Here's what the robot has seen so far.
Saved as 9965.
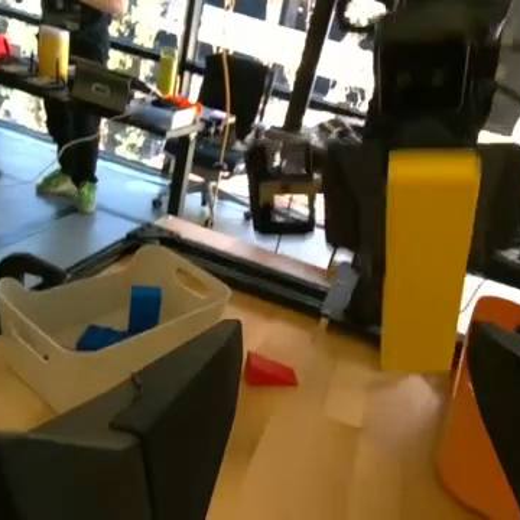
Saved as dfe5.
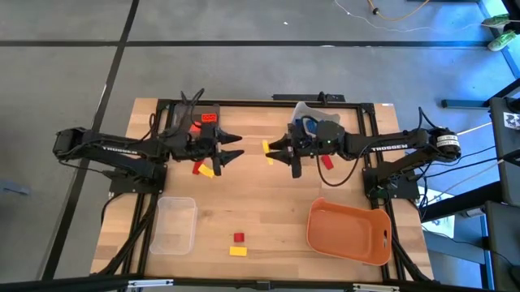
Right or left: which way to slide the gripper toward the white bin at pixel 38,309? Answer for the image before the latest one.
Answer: I'm going with left.
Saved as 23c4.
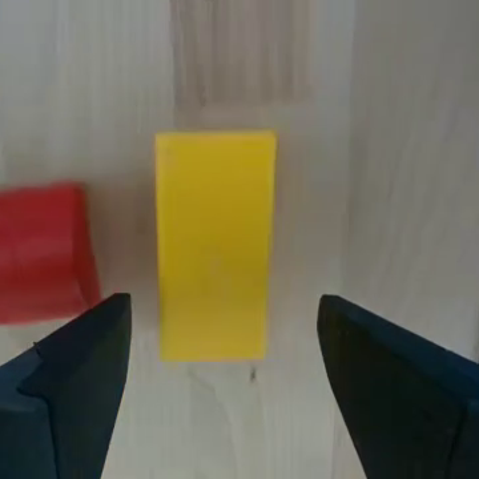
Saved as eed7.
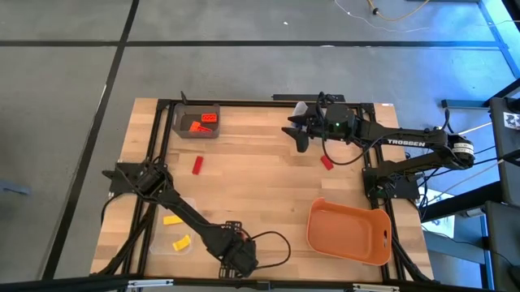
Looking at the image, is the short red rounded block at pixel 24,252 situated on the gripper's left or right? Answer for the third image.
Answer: That's left.
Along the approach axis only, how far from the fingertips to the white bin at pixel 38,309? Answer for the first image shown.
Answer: Roughly 12.5 inches ahead of the tips.
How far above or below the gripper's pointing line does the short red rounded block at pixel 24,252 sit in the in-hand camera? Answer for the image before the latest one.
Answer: That's 0.6 inches up, gripper frame.
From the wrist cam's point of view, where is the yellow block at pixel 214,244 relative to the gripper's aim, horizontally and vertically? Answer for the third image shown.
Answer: Translate 0.1 inches left and 0.7 inches up.
